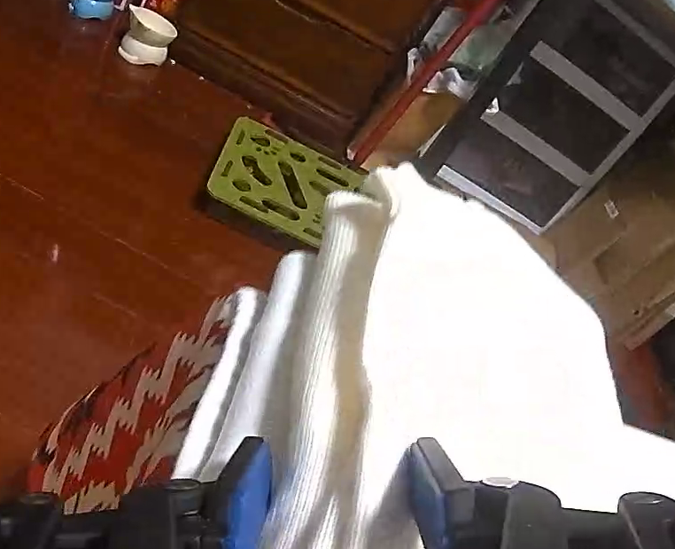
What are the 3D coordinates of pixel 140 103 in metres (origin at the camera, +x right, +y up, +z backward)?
(-0.415, 0.363, -1.318)

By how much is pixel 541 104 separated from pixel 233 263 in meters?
0.981

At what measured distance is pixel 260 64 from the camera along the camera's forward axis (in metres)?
1.491

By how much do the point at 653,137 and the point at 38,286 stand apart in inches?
60.66

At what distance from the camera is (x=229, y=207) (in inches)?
45.50

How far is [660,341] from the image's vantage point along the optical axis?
1733 mm

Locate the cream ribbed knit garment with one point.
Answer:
(430, 325)

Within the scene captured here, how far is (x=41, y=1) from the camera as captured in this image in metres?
1.394

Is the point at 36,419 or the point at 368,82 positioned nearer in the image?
the point at 36,419

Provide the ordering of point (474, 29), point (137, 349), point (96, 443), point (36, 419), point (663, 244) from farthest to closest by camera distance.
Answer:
1. point (663, 244)
2. point (474, 29)
3. point (137, 349)
4. point (36, 419)
5. point (96, 443)

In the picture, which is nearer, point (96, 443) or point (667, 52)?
point (96, 443)

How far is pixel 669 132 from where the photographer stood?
159.6 cm

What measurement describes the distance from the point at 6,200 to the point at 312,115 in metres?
0.765

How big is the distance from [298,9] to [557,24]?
0.652 meters

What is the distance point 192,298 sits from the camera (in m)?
1.028

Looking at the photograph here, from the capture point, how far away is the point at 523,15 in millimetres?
1264

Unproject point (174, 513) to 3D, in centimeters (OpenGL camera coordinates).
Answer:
(-2.4, -3.6, -9.2)

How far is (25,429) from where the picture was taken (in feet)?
2.422
